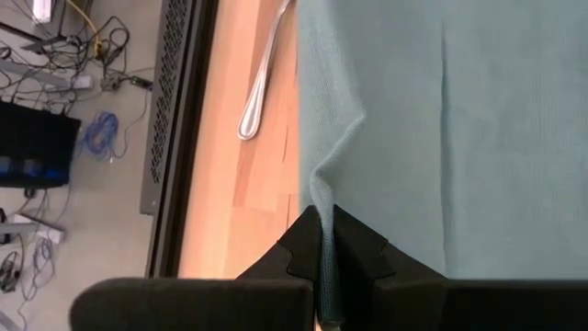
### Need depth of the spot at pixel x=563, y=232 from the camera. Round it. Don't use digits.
Fourteen centimetres

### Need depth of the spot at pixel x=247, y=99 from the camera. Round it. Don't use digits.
Twenty-six centimetres

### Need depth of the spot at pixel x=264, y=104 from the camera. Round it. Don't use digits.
Twenty-five centimetres

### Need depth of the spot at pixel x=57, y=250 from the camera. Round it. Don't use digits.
One hundred ninety-one centimetres

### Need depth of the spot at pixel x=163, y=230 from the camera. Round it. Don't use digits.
Twenty-six centimetres

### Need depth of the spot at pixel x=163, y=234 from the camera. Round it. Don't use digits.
Twenty-six centimetres

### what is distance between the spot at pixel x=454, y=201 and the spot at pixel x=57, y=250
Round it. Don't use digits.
Two hundred forty-five centimetres

